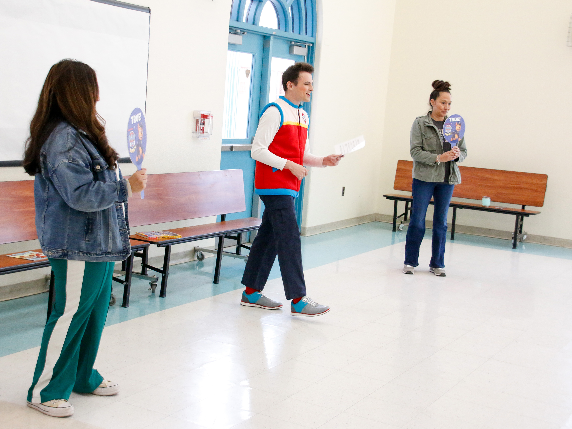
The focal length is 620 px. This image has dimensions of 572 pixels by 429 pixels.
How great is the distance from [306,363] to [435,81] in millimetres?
2919

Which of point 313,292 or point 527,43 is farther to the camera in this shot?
point 527,43

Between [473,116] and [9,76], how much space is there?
607cm

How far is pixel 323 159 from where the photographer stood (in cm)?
413

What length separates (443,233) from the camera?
557 cm

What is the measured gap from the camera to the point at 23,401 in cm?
261

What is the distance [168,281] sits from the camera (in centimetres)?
476

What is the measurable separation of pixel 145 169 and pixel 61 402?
1008 millimetres

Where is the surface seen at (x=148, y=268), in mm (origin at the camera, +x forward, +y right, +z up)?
(4547, -1019, -398)

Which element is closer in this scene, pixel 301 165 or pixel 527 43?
pixel 301 165

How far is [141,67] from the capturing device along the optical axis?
4.67 meters

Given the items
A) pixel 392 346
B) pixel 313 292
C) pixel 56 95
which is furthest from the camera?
pixel 313 292

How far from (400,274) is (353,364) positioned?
2.33 metres

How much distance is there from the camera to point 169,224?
5.15 metres

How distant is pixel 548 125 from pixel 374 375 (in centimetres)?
560

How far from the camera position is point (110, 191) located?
92.5 inches

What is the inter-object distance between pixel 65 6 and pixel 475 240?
5.60 m

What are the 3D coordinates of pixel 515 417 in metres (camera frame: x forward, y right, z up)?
(2.81, 1.04, -0.92)

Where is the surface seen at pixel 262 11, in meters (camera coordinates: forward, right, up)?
(6.34, -0.24, 2.09)

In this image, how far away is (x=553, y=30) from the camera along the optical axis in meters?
7.56

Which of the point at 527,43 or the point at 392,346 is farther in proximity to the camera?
the point at 527,43

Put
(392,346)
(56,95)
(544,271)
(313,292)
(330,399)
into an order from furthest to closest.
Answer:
(544,271) → (313,292) → (392,346) → (330,399) → (56,95)

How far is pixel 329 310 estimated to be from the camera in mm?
4269
